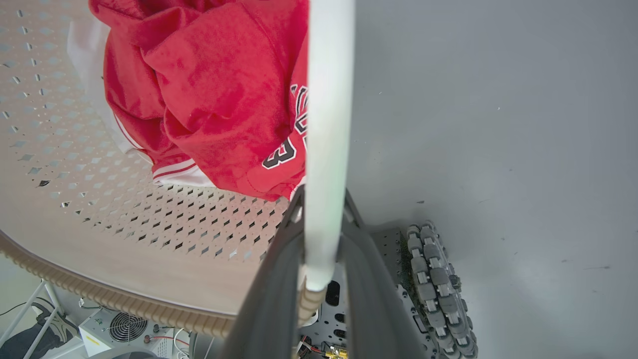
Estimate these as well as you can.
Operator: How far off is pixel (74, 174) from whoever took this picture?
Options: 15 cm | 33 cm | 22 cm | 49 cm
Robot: 22 cm
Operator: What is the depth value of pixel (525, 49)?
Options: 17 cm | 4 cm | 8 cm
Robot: 17 cm
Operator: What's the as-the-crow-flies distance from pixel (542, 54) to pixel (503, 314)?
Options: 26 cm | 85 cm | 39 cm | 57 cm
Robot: 26 cm
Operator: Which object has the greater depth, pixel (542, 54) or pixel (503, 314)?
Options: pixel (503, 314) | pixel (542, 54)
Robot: pixel (503, 314)
